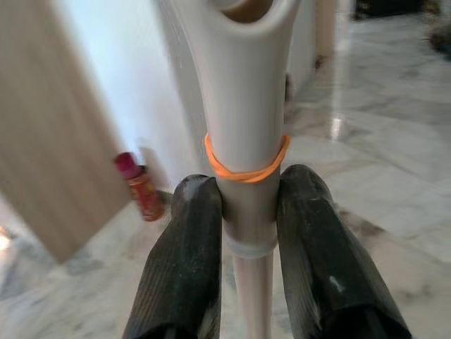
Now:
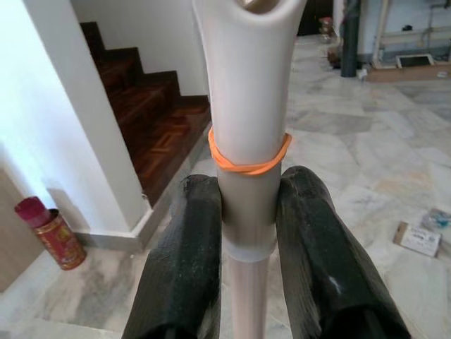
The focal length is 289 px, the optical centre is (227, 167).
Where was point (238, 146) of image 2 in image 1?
moved
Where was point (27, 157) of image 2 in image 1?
[126, 116]
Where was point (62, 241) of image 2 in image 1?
[147, 195]
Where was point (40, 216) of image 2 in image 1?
[131, 170]
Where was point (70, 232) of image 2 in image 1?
[154, 189]
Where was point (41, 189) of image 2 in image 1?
[135, 146]
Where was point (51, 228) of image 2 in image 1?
[139, 182]
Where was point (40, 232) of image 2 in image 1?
[131, 183]
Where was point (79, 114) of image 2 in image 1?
[175, 78]
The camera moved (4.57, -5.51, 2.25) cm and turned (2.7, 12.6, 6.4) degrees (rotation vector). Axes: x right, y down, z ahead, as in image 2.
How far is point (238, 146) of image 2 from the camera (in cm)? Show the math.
Match in image 1: it moved, so can't triangulate
Depth by eye ≈ 7.5 cm
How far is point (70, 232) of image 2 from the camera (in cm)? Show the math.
Match in image 1: (154, 189)
Lens distortion: small
Without the rotation = (154, 189) rotated by (-2.7, -12.6, -6.4) degrees = (85, 218)
Shift in x = 85 − 70 = 15 px
Pixels from centre = 85 − 227 = -142 px
Depth = (focal length × move right − pixels from centre × move ahead) / shift = (289 × 4.57 − (-142) × 2.25) / 15 = (1320.73 − (-319.5)) / 15 = 1640.23 / 15 = 109.3 cm
